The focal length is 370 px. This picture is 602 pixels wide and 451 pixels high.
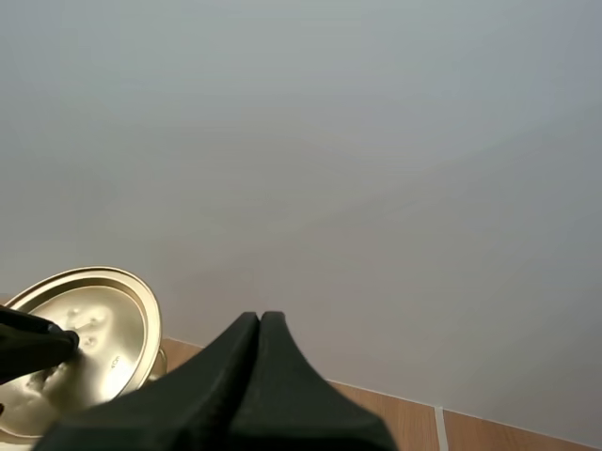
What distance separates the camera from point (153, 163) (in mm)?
446

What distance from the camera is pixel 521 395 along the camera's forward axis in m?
0.497

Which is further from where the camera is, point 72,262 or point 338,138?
point 72,262

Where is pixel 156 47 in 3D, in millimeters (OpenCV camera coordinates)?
(-154, -191, 378)

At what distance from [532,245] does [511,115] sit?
148mm

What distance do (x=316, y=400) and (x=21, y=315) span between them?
12.69 inches

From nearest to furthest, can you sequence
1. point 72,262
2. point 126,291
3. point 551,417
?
point 126,291 < point 551,417 < point 72,262

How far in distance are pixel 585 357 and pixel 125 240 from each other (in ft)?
2.046

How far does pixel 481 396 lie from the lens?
1.686ft

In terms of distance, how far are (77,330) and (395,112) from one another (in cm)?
36.4

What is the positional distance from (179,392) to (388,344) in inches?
18.92

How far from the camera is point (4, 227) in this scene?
561 mm

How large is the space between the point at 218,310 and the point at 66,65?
36.5 cm

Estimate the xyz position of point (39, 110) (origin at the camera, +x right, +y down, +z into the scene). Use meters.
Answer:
(-0.327, -0.148, 0.447)

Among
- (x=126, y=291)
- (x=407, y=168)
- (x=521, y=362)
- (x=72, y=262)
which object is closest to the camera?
(x=126, y=291)

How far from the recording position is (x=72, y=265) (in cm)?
56.8

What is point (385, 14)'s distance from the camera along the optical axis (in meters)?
0.322

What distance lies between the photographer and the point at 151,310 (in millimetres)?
337

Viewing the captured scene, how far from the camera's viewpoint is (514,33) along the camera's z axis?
1.014 feet

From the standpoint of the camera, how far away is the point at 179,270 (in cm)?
52.2

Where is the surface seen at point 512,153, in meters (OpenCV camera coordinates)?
(0.204, -0.074, 0.354)

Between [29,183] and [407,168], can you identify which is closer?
[407,168]

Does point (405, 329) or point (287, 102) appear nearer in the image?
point (287, 102)
